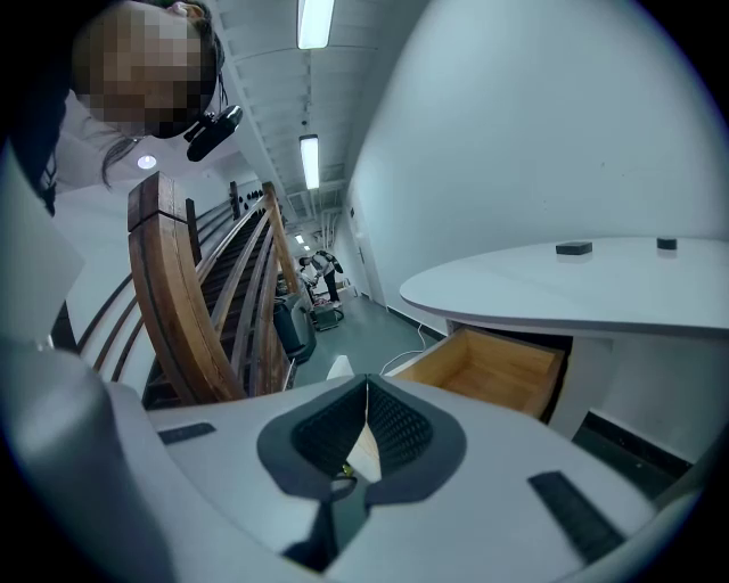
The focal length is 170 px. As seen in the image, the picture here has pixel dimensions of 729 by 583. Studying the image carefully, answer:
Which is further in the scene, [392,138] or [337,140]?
[337,140]

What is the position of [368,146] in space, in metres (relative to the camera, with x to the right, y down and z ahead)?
(-0.010, -1.617, 1.575)

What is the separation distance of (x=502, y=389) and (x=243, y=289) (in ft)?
6.90

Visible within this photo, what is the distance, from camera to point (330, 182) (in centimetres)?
272.7

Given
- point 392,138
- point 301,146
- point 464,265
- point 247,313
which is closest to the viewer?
point 464,265

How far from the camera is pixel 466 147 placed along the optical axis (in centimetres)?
62.7

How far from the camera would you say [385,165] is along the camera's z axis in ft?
4.67

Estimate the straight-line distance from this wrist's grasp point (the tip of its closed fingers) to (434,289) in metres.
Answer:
0.23

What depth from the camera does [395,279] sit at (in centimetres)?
211.4

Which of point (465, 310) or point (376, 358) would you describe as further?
point (376, 358)

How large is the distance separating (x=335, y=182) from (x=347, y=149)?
685mm

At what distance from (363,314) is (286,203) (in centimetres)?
268.2

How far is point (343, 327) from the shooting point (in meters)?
2.65

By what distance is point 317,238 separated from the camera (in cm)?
456.5

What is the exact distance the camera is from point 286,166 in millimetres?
2171

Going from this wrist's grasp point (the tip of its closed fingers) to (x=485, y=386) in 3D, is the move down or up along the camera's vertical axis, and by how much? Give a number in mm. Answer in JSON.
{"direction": "down", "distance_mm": 156}

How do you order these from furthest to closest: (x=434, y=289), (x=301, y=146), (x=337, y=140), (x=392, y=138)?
(x=337, y=140)
(x=301, y=146)
(x=392, y=138)
(x=434, y=289)

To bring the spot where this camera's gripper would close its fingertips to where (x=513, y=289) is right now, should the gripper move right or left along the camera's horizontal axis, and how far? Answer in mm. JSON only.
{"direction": "right", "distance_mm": 195}

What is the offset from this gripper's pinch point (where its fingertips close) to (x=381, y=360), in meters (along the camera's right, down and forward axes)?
(0.116, 0.598, 1.420)

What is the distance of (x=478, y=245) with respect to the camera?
2.650ft

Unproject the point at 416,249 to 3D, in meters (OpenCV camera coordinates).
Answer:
(0.413, -0.360, 1.452)

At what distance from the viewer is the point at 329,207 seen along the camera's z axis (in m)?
3.81

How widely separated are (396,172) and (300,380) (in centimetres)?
206.7

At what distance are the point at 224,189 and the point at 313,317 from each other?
14.197 feet

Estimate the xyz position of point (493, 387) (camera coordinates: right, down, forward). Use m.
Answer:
(0.265, 0.207, 0.288)

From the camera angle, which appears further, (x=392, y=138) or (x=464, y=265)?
(x=392, y=138)

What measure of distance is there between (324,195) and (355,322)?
2680mm
